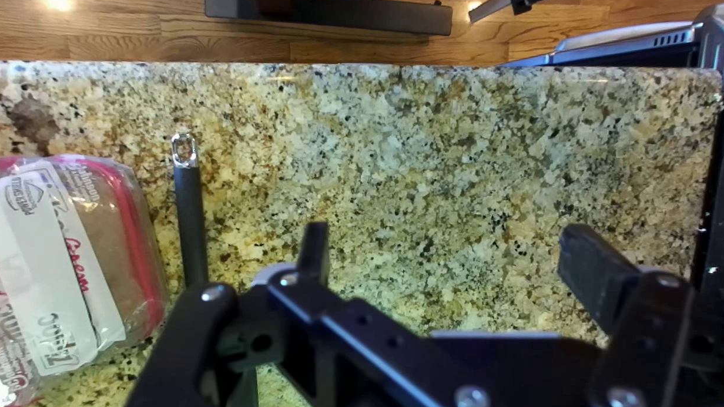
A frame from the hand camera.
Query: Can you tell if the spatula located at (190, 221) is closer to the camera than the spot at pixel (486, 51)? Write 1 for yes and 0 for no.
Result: 1
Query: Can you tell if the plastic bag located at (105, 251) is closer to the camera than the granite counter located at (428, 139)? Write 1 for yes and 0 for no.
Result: 1
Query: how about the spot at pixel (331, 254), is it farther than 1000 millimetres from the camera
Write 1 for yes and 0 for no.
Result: 0
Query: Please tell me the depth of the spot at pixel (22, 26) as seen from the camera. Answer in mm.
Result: approx. 1178 millimetres
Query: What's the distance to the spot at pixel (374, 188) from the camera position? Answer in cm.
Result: approx. 42.8 centimetres
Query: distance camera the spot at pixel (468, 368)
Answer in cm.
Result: approx. 7.7 centimetres
